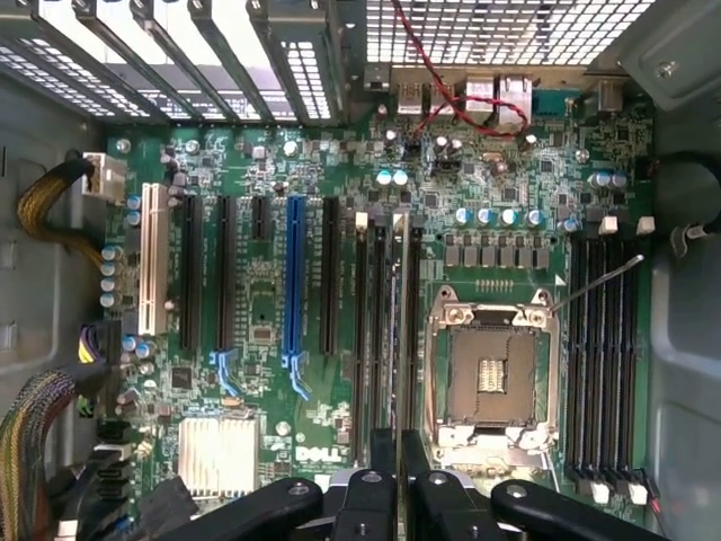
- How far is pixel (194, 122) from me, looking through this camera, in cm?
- 26.1 centimeters
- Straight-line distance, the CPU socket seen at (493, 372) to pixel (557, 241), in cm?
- 8.5 centimeters
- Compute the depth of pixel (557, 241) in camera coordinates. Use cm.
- 25.8 centimeters
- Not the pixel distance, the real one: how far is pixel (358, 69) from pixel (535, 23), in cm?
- 8.7 centimeters
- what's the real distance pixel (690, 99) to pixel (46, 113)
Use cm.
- 30.9 centimeters
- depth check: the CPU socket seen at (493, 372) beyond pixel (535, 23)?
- yep
